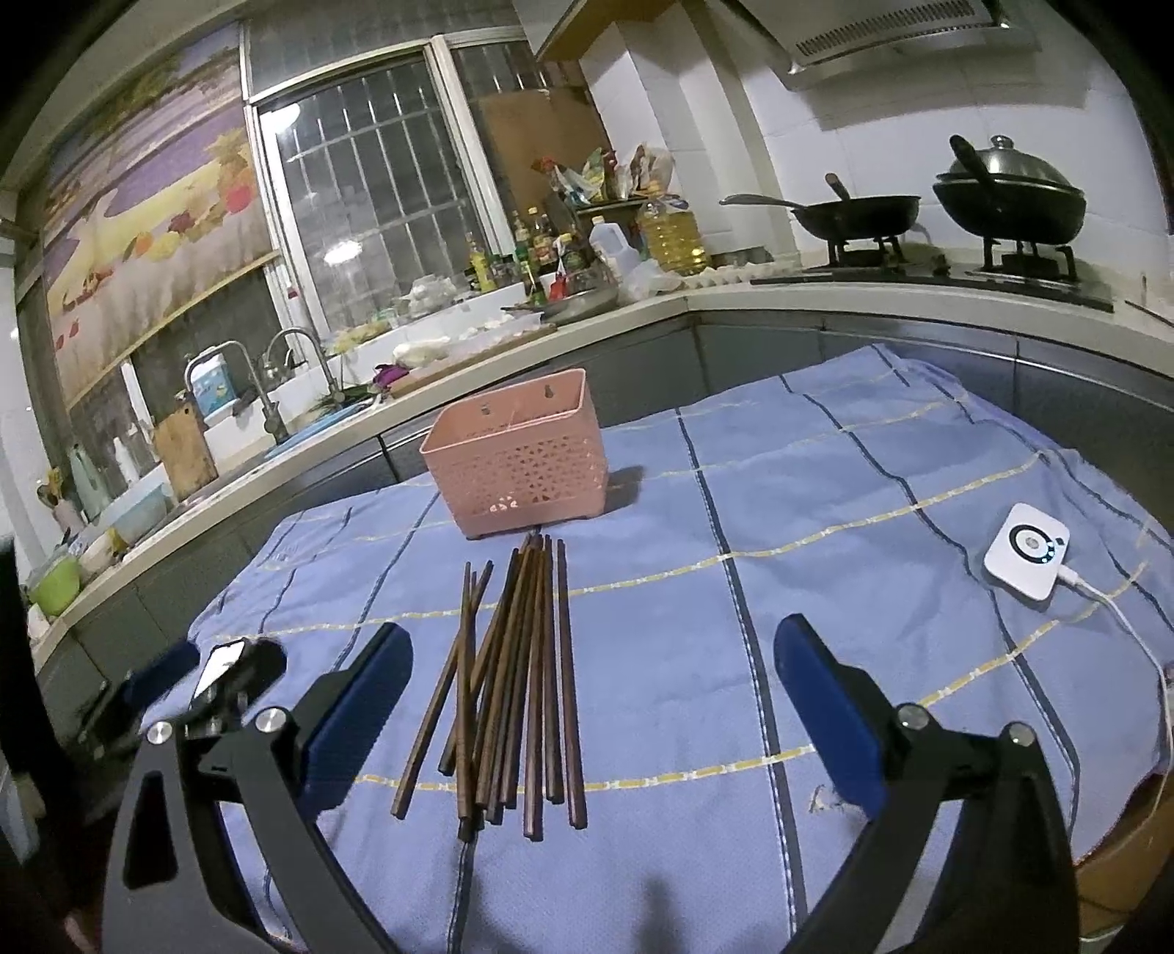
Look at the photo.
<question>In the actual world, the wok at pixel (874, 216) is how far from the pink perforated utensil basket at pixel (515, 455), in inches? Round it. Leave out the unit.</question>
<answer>33</answer>
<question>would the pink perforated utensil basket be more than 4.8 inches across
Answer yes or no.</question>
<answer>yes</answer>
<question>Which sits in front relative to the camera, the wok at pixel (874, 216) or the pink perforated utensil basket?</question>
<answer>pink perforated utensil basket</answer>
